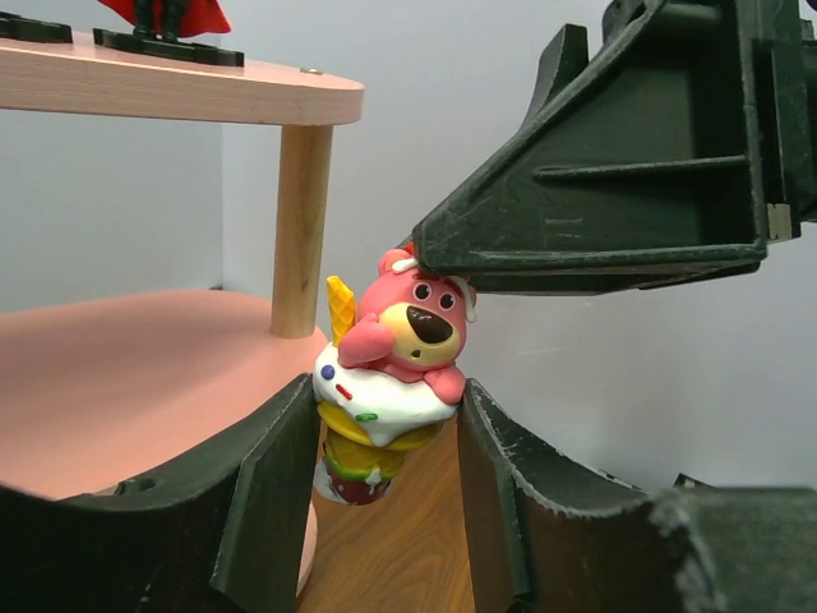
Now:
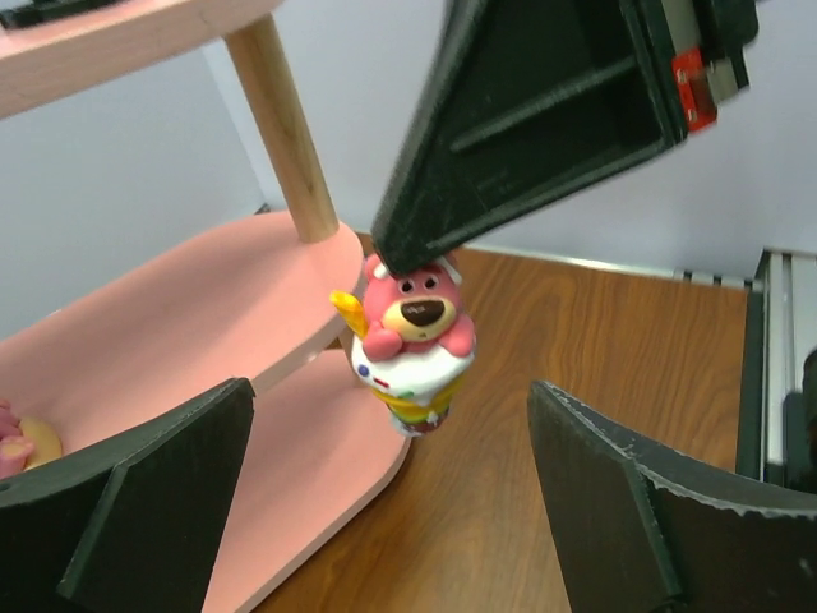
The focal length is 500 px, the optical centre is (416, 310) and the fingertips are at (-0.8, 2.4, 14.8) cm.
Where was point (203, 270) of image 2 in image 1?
[158, 327]
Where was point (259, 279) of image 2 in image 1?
[217, 355]
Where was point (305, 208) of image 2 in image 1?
[290, 302]
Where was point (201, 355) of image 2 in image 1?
[123, 418]
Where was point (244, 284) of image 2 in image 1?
[199, 355]
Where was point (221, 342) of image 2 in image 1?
[147, 414]
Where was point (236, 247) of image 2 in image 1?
[202, 315]
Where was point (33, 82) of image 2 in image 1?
[122, 94]
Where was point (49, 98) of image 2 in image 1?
[128, 113]
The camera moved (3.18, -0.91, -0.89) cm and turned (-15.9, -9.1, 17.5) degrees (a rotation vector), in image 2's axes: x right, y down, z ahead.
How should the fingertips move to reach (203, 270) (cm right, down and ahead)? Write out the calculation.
In image 1: (158, 327)
Lens distortion: small
Corrected for the turn = (158, 327) rotated by (15.9, 9.1, -17.5) degrees = (245, 253)
Disparity in x = 245 - 203 = 42 px
Pixels from centre = 245 - 416 = -171 px
Depth = (focal length * move right - pixels from centre * move ahead) / disparity = (500 * 3.18 - (-171) * (-0.89)) / 42 = (1590 - 152.19) / 42 = 1437.81 / 42 = 34.2 cm
Right of the camera = (x - centre x) * depth / focal length = (203 - 416) * 34.2 / 500 = -14.6 cm
Down from the camera = (y - centre y) * depth / focal length = (270 - 310) * 34.2 / 500 = -2.7 cm
Offset = (right, down, depth) - fingertips = (-14.6, -2.7, 34.2) - (-0.8, 2.4, 14.8) = (-13.8, -5.1, 19.4) cm
Between the fingers? no
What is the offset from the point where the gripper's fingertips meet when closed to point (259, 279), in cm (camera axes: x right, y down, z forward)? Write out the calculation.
In image 1: (217, 355)
Lens distortion: small
Corrected for the turn = (217, 355) rotated by (15.9, 9.1, -17.5) degrees = (304, 262)
Disparity in x = 304 - 259 = 45 px
Pixels from centre = 304 - 416 = -112 px
Depth = (focal length * move right - pixels from centre * move ahead) / disparity = (500 * 3.18 - (-112) * (-0.89)) / 45 = (1590 - 99.68) / 45 = 1490.32 / 45 = 33.1 cm
Right of the camera = (x - centre x) * depth / focal length = (259 - 416) * 33.1 / 500 = -10.4 cm
Down from the camera = (y - centre y) * depth / focal length = (279 - 310) * 33.1 / 500 = -2.1 cm
Offset = (right, down, depth) - fingertips = (-10.4, -2.1, 33.1) - (-0.8, 2.4, 14.8) = (-9.6, -4.5, 18.3) cm
Between the fingers? no
